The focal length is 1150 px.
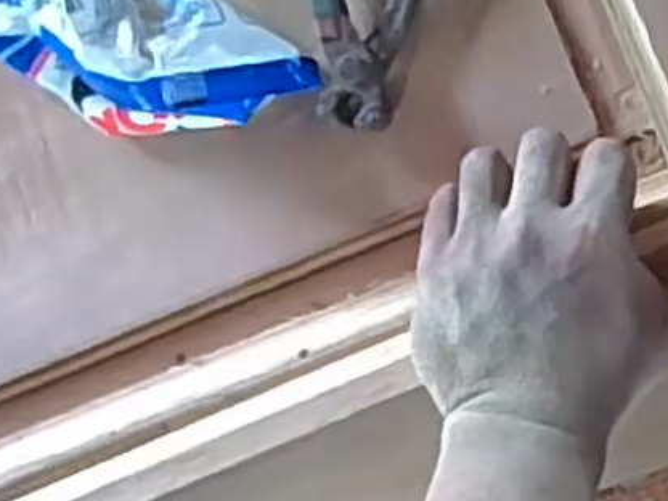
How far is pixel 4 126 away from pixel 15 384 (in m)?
0.13

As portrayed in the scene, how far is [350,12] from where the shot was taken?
53.7 centimetres

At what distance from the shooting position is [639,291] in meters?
0.44

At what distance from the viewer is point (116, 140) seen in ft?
1.91

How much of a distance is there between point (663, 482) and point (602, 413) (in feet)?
0.46

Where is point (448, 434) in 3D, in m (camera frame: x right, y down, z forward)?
(0.048, 0.074, 0.471)

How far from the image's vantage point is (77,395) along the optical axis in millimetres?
598

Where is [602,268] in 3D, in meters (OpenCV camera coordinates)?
(0.103, 0.007, 0.433)

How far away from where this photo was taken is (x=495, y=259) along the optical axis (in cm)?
44.6

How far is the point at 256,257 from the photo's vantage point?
56.8cm

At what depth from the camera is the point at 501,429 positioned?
451 millimetres

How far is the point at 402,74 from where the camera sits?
535mm

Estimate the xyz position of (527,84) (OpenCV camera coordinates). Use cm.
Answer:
(8.9, -7.7, 52.3)

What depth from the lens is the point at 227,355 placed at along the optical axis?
1.899 feet
